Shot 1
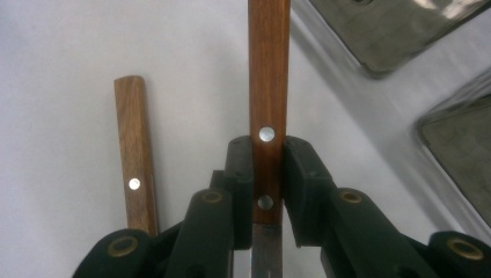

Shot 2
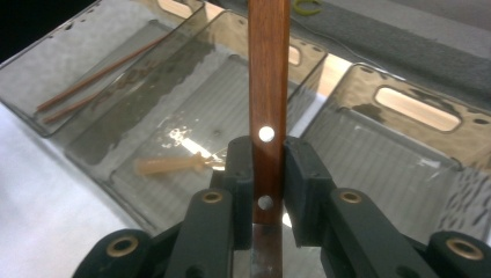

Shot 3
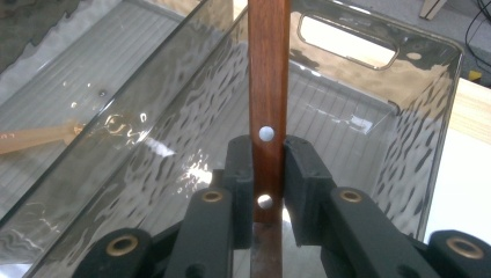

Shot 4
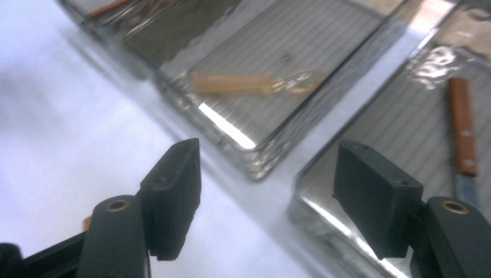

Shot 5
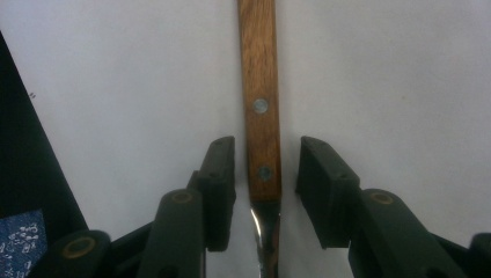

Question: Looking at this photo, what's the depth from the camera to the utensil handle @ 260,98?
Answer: Approx. 10.3 centimeters

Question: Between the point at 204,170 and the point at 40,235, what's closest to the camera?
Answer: The point at 204,170

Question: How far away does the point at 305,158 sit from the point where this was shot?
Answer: Approx. 8.7 centimeters

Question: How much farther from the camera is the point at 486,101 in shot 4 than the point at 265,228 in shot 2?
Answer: 15.0 centimeters

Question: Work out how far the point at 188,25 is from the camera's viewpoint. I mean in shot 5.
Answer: Approx. 11.9 centimeters

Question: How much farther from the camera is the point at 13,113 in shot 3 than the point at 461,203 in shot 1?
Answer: 8.9 centimeters

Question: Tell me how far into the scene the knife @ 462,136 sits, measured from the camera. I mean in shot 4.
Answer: Approx. 21.0 centimeters

